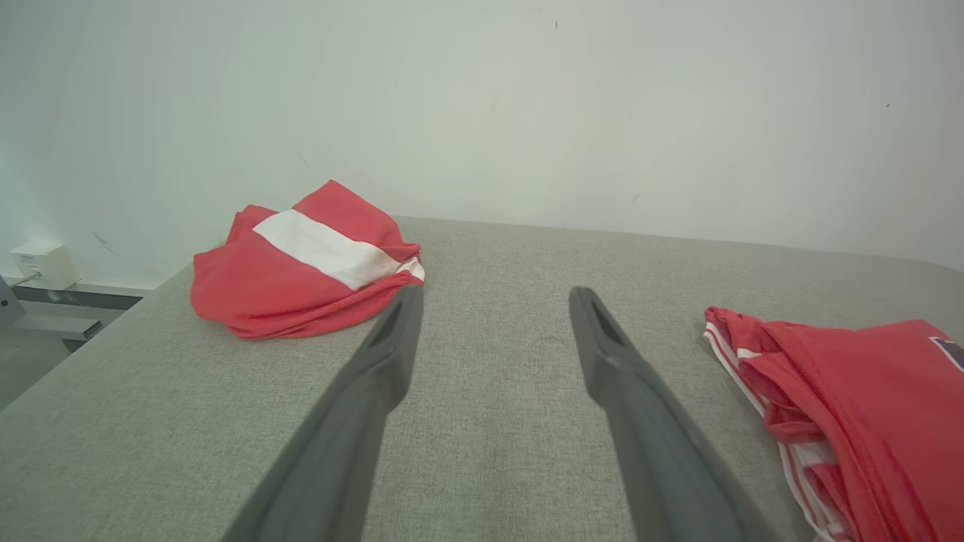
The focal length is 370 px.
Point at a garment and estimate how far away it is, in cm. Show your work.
Position in the image: (312, 264)
Edge pixels: (192, 298), (400, 234)
Size in the image = √((400 - 192)² + (298 - 234)²) = 218 px
Physical size ≈ 17.4 cm
Distance from the camera = focal length × physical size / size in the image = 370 × 17.4 / 218 = 29.5 cm
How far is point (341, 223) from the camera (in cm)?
30.5
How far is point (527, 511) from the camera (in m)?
0.185
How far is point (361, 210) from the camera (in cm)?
31.7
